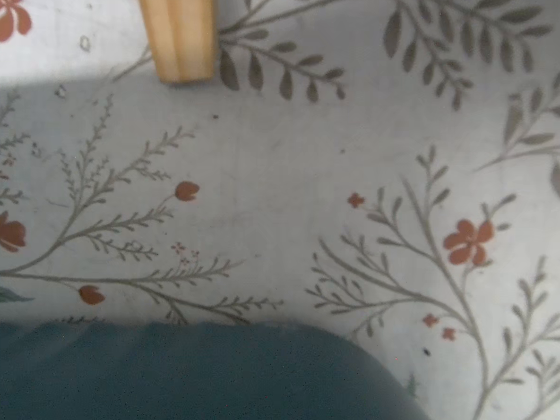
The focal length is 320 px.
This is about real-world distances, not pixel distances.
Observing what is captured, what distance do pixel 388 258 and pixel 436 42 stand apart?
54mm

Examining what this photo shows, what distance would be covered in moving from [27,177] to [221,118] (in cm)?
6.5

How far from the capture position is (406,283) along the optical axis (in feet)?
0.324

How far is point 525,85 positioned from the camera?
0.314 ft

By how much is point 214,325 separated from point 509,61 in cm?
10.4

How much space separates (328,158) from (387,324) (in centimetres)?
4.9

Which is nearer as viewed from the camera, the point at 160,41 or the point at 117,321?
the point at 160,41

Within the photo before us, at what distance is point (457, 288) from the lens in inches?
3.93

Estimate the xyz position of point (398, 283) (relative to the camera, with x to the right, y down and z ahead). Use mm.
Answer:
(34, 20, 99)

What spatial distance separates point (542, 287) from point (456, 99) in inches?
2.17

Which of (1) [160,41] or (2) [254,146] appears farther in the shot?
(2) [254,146]

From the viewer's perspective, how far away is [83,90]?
0.292ft

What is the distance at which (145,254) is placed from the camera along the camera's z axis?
0.094 meters

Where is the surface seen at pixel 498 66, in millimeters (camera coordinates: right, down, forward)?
(55, -34, 95)

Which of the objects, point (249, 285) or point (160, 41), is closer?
point (160, 41)

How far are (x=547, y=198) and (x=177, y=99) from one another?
0.344 ft

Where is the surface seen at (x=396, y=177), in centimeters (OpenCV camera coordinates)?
(3.1, -0.8, 9.6)

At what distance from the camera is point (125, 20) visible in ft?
0.289

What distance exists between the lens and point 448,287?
3.92 inches

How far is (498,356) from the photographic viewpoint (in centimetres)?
10.2

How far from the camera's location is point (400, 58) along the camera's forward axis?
93 millimetres
